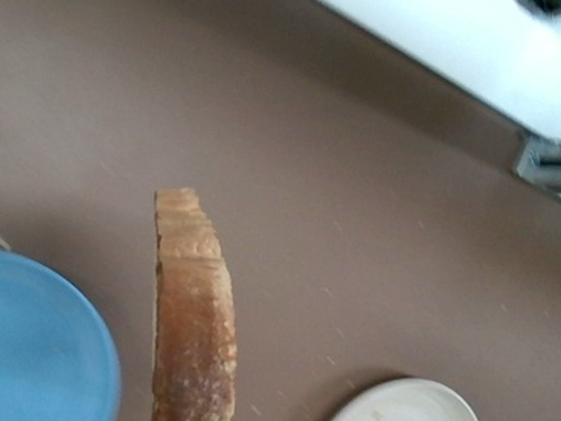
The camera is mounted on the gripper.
What's the distance to the point at (383, 325) from the camera position? Measure in cm. Round it. 56 cm
Where in the image do you see a slice, and how far from the camera (in cm)? (191, 351), 13 cm
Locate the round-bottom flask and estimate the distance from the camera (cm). I don't see the round-bottom flask anywhere in the frame.
